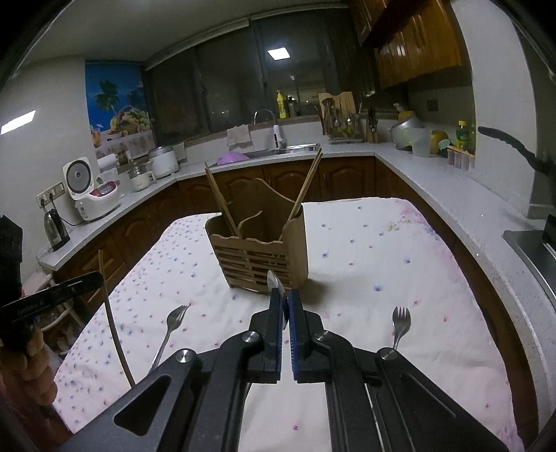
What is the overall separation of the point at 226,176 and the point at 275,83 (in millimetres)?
1069

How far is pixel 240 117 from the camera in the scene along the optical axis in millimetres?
1810

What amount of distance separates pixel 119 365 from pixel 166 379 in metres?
0.351

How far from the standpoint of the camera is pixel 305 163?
1273 mm

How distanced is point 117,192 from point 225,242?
122.8 cm

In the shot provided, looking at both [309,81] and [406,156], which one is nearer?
[406,156]

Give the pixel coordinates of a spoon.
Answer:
(275, 282)

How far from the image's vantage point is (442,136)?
91.1 centimetres

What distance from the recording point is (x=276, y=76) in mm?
1559

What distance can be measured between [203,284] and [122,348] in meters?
0.219

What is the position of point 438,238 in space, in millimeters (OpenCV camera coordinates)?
(361, -2, 398)

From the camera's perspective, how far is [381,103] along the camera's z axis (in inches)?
58.06

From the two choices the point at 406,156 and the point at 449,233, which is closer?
the point at 449,233

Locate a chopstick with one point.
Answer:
[112, 324]

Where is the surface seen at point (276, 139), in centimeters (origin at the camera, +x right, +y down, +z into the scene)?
(-4.4, -80.0, 159.8)

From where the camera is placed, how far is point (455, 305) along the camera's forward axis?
25.1 centimetres

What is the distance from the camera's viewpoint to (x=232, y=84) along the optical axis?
1654 millimetres

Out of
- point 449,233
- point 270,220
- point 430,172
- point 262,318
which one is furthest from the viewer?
point 430,172

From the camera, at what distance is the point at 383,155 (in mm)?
1004
